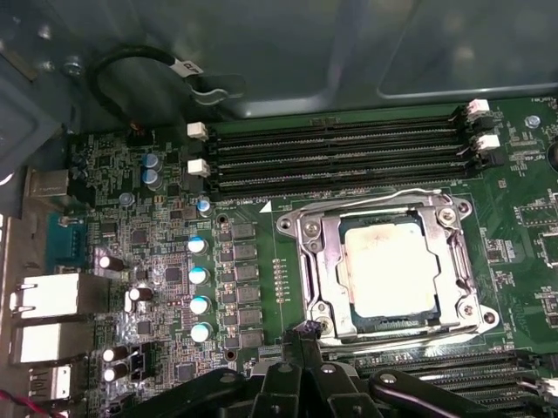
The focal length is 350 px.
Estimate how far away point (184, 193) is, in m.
0.185
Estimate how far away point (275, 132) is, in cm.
19.1
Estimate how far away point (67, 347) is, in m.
0.144
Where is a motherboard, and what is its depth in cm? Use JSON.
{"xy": [113, 173], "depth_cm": 18.8}
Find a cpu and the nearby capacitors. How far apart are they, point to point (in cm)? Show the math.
Cpu: pixel (384, 265), depth ≈ 16.8 cm
Nearby capacitors: pixel (199, 273), depth ≈ 16.6 cm
Gap across the image ≈ 8.9 cm
Depth gap = 16.8 - 16.6 = 0.2 cm
Total distance = √(gap across the image² + depth gap²) = √(8.9² + 0.2²) = 8.9 cm
